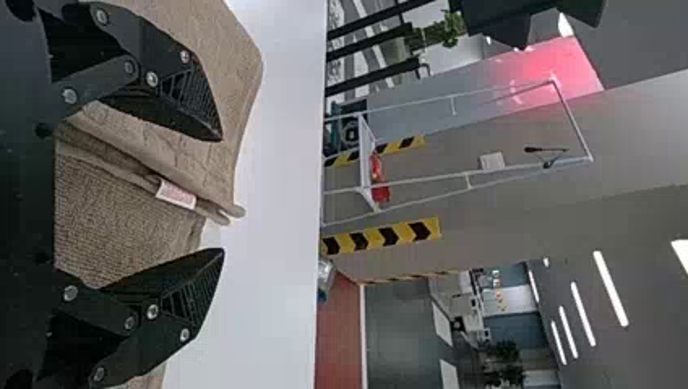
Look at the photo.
Operator: Please report the distance between the lens and the point @ (176, 195). (Unit: m) Leave out the unit.
Robot: 0.24
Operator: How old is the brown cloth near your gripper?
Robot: I can't tell from a photo.
Operator: From the camera, how far is the spot at pixel (390, 261)? (Unit: m) Leave out the unit.
Robot: 2.41
Operator: Camera distance of the spot at pixel (666, 373)? (Unit: m) Leave out the unit.
Robot: 4.07
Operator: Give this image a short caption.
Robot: Robot gripper beside a folded brown cloth
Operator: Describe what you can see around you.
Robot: My black gripper fingers are open beside a folded brown cloth on a smooth white surface. The view is turned on its side, and beyond the surface is a large indoor space with a pale metal frame, yellow and black striped markings and a red object. There are also bright strip lights and some green plants in the background.
